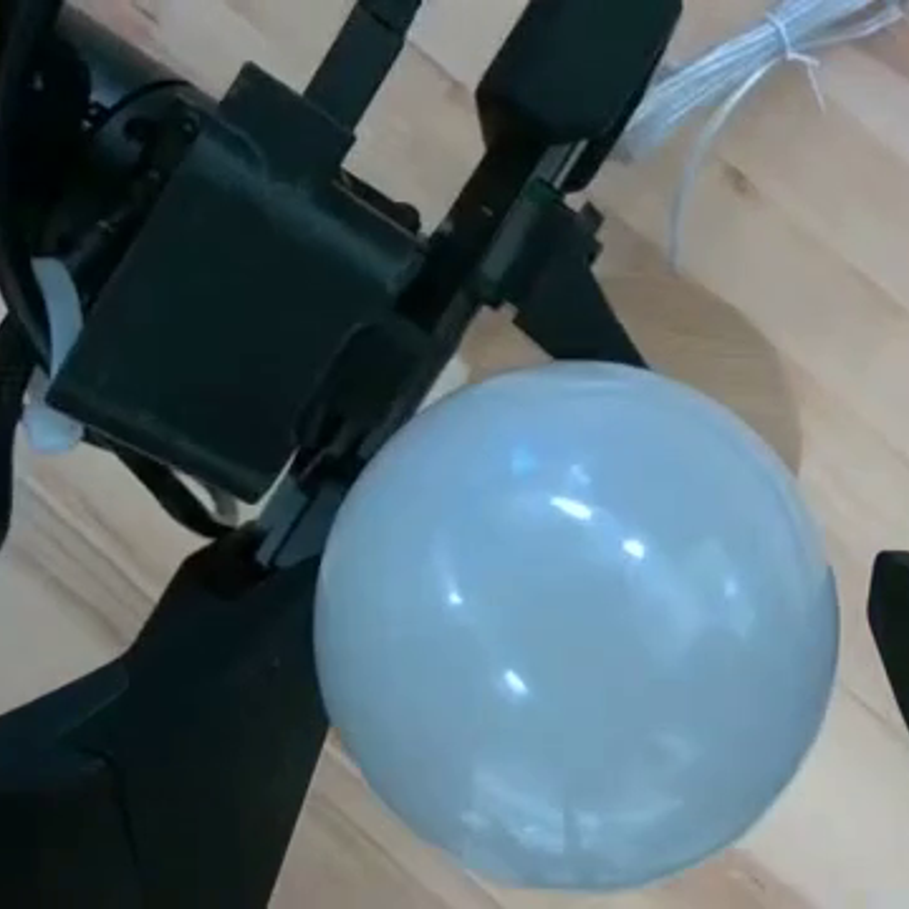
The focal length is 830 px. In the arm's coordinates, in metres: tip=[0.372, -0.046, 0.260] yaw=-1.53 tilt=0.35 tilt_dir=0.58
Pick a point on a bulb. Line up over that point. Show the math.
Bulb: at (576, 602)
Spot straight below the gripper: (638, 594)
Error right in the image ≈ -0.004 m
Error up in the image ≈ 0.005 m
Image right, in the arm's axes = (cos(yaw), sin(yaw)) = (cos(-1.53), sin(-1.53)) = (0.041, -0.999)
Image up, in the arm's axes = (-sin(yaw), cos(yaw)) = (0.999, 0.041)
Move = error right × image right + error up × image up = -0.004 × (0.041, -0.999) + 0.005 × (0.999, 0.041) = (0.005, 0.004) m
Target = tip + move = (0.372, -0.046) + (0.005, 0.004) = (0.377, -0.042) m
Distance to move = √(0.005² + 0.004²) = 0.006 m
Lined up before the move (within 0.02 m)? 0.006 < 0.02, so yes
